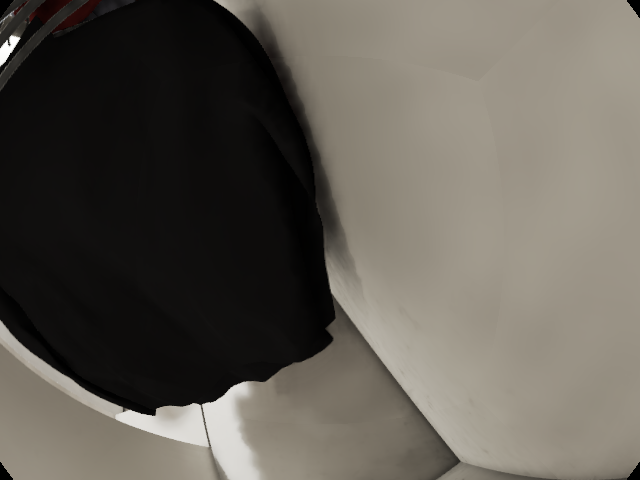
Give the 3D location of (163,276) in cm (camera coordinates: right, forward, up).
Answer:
(-18.8, 23.7, -4.4)

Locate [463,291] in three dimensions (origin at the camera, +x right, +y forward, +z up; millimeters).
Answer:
(84, 117, -30)

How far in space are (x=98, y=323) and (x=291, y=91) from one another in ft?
1.25

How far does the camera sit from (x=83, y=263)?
190mm

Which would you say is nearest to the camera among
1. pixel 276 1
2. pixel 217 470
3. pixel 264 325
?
pixel 276 1

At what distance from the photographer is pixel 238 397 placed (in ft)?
1.86

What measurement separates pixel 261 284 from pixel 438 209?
0.20m

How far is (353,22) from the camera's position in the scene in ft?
0.25

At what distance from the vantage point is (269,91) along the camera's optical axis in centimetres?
16.8

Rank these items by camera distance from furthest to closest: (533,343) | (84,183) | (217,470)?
1. (217,470)
2. (84,183)
3. (533,343)

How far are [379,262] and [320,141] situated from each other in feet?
0.42

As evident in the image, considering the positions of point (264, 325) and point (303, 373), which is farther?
point (303, 373)

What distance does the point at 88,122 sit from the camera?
0.12 metres

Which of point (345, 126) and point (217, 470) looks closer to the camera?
point (345, 126)

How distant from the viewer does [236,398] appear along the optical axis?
566mm

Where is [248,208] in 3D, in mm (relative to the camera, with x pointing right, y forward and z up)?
(-70, 222, 31)

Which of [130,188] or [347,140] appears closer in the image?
[347,140]

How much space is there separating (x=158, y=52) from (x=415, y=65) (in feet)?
0.63

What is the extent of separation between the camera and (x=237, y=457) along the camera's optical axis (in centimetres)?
41.5

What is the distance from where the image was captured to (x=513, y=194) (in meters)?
0.06

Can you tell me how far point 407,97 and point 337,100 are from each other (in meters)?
0.07

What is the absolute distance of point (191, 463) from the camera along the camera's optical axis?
0.33m
